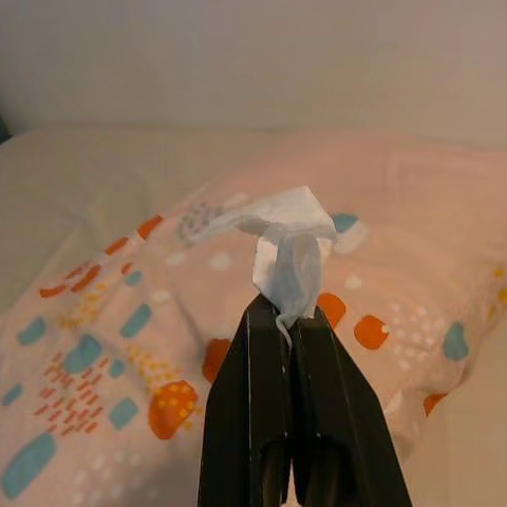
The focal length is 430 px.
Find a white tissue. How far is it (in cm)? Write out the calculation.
Position in the image: (296, 231)
Opposite edges: (252, 277), (323, 209)
Apparent size = sqrt((323 - 252)^2 + (277 - 209)^2) = 98 px
Physical size ≈ 2.3 cm
Depth = focal length * physical size / apparent size = 430 * 2.3 / 98 = 10.1 cm
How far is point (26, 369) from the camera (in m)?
0.317
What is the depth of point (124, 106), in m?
0.873
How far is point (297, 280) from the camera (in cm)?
9.1
